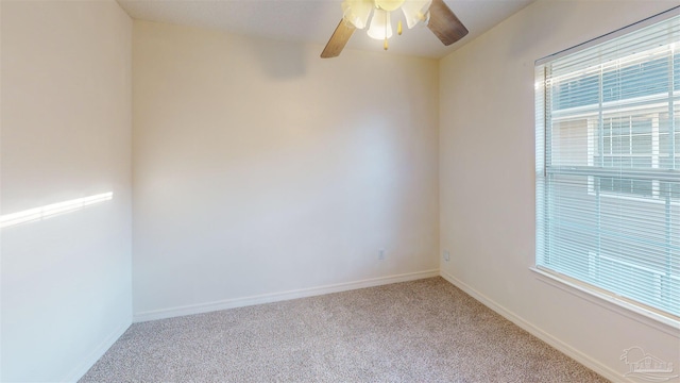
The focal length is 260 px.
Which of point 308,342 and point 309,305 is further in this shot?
point 309,305

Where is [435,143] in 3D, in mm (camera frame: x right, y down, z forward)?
(1135, -577, 3146)

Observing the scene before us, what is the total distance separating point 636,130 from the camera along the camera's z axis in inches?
60.5

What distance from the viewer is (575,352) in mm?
1803

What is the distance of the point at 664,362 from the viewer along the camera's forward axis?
4.66 ft

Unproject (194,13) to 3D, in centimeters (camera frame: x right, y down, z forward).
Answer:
(-118, -145, 214)

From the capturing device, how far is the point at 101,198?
190 cm

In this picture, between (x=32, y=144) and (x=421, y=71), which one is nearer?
(x=32, y=144)

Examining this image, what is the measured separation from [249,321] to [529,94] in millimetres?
3001

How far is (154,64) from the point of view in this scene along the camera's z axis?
229 cm

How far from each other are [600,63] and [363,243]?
234 cm

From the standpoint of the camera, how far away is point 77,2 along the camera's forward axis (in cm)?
164

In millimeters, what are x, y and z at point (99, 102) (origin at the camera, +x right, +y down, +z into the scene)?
(-1700, -627, 1862)

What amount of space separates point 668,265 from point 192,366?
2.92 metres

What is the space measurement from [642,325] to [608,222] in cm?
59

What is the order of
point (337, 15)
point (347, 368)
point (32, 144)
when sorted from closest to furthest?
point (32, 144) < point (347, 368) < point (337, 15)

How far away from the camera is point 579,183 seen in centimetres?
184

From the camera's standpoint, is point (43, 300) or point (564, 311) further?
point (564, 311)

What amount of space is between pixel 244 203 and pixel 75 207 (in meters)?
1.17

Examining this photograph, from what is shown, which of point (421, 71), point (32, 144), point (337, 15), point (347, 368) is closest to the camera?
point (32, 144)

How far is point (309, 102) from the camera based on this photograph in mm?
2689

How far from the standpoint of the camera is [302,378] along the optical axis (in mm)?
1683

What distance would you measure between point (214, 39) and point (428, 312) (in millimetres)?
3184
